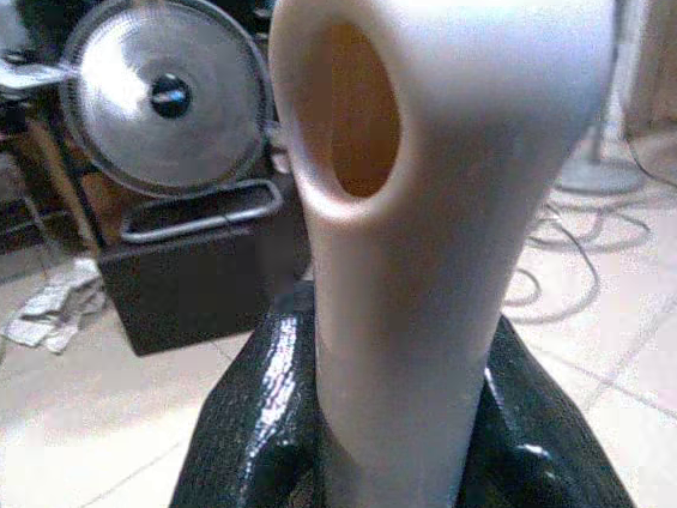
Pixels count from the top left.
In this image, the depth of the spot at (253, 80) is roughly 102.1 cm.
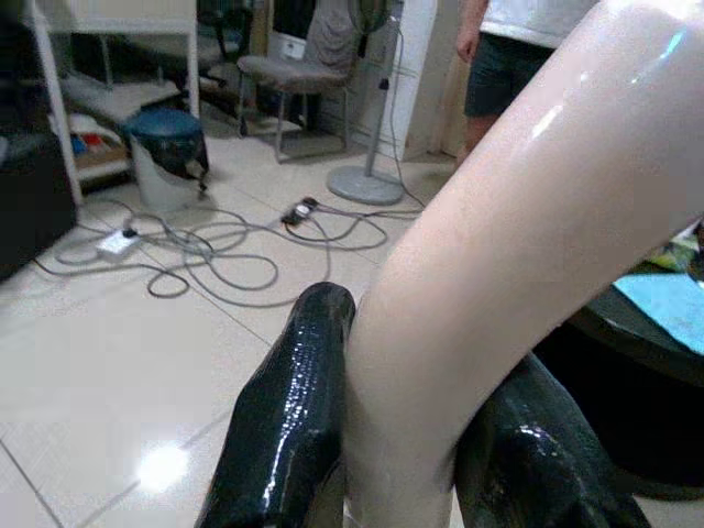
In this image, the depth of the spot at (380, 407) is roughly 6.5 cm.
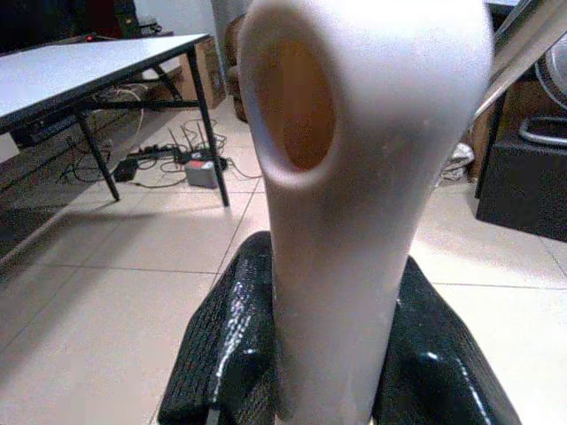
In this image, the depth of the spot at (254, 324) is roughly 5.7 cm.
